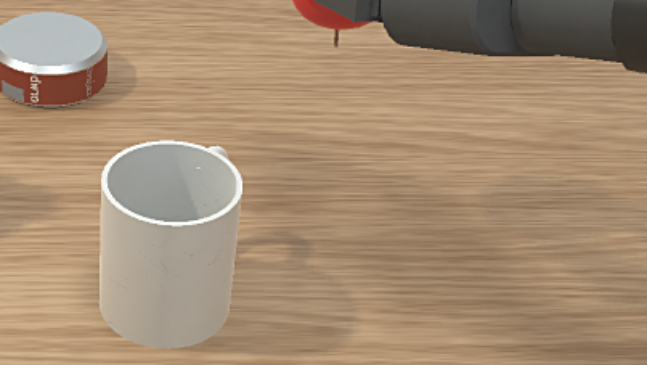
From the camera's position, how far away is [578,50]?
1.949ft

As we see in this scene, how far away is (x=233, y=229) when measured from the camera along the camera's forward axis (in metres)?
0.669

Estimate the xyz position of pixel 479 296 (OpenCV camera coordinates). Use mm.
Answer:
(95, 70, 763)

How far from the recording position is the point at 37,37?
2.879 ft

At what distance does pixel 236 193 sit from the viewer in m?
0.666

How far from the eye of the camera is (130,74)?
3.013 ft

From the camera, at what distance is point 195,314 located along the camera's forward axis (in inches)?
26.79

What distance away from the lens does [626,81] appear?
99.8 cm

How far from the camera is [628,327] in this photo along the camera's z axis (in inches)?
29.86
